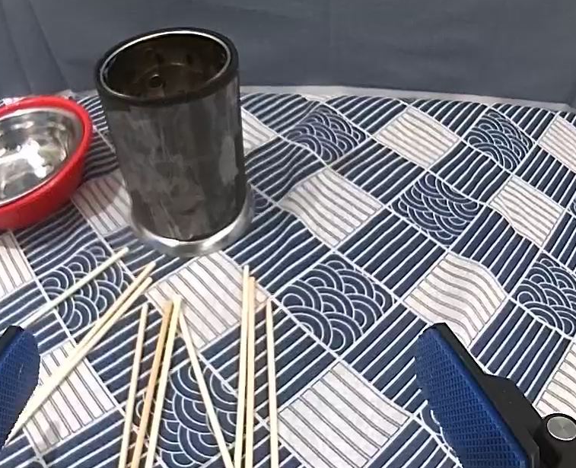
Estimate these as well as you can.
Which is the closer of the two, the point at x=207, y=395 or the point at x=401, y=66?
point at x=207, y=395
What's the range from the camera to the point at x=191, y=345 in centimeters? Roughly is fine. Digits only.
35
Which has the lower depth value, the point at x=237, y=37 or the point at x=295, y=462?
point at x=295, y=462
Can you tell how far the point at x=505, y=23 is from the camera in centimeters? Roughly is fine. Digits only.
47
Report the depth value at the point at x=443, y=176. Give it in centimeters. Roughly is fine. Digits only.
47
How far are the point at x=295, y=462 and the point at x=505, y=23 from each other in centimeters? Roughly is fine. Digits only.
50
